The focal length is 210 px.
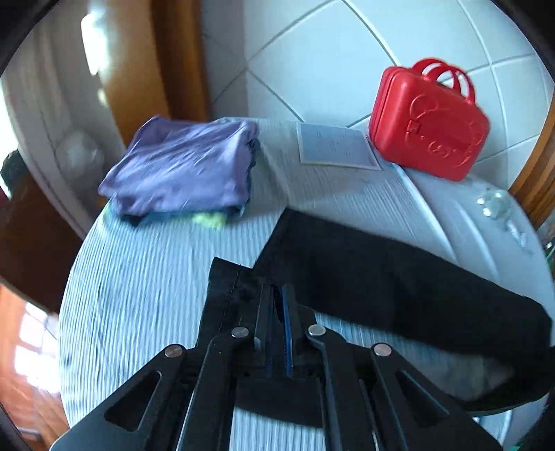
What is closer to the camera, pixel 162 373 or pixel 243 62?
pixel 162 373

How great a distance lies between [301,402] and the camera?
0.621ft

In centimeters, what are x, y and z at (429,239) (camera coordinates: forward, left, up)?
(32.4, -29.1, -0.5)

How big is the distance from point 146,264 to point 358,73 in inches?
31.10

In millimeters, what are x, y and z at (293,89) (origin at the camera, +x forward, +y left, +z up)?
(615, -67, 511)

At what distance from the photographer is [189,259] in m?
0.30

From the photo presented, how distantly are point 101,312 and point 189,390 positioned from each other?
0.31m

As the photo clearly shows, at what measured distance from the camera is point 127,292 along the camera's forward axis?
268 millimetres

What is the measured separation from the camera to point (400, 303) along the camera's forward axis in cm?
25.8

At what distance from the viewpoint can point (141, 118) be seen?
23.88 inches

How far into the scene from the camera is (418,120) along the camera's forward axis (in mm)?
318

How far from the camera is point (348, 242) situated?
0.32 meters

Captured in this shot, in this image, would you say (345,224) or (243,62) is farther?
(243,62)

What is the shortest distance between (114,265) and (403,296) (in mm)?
465

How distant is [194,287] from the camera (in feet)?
0.92

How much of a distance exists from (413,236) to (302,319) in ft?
1.12

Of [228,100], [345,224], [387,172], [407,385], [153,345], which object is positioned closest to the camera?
[407,385]

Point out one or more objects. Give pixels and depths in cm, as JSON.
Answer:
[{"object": "white tiled wall", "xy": [330, 62], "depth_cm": 51.0}, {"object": "pale blue striped cloth", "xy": [139, 295], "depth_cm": 26.8}, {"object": "purple garment", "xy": [180, 170], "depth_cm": 28.6}]
